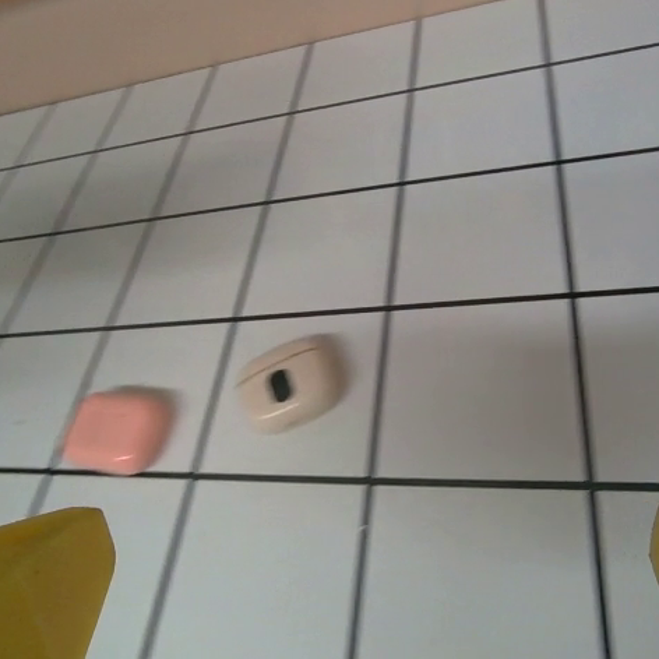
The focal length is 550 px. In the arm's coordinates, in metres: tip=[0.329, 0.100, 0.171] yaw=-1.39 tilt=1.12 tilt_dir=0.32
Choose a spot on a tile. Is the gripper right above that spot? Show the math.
Tile: at (444, 429)
Where the gripper would land: (488, 645)
Offset right in the image ≈ -0.008 m
Offset up in the image ≈ 0.093 m
Image right, in the arm's axes = (cos(yaw), sin(yaw)) = (cos(-1.39), sin(-1.39)) = (0.180, -0.984)
Image up, in the arm's axes = (-sin(yaw), cos(yaw)) = (0.984, 0.180)
Move = offset right × image right + offset up × image up = -0.008 × (0.180, -0.984) + 0.093 × (0.984, 0.180) = (0.090, 0.025) m
New position = tip + move = (0.329, 0.100) + (0.090, 0.025) = (0.419, 0.125) m
Length of the move = √(0.090² + 0.025²) = 0.093 m
Lined up (within 0.02 m)? 0.093 ≥ 0.02, so no
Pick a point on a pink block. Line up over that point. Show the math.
Pink block: at (119, 432)
Where the gripper would land: (488, 645)
Offset right in the image ≈ -0.185 m
Offset up in the image ≈ 0.108 m
Image right, in the arm's axes = (cos(yaw), sin(yaw)) = (cos(-1.39), sin(-1.39)) = (0.180, -0.984)
Image up, in the arm's axes = (-sin(yaw), cos(yaw)) = (0.984, 0.180)
Move = offset right × image right + offset up × image up = -0.185 × (0.180, -0.984) + 0.108 × (0.984, 0.180) = (0.073, 0.201) m
New position = tip + move = (0.329, 0.100) + (0.073, 0.201) = (0.402, 0.301) m
Length of the move = √(0.073² + 0.201²) = 0.214 m
Lined up before the move (within 0.02 m)? 0.214 ≥ 0.02, so no
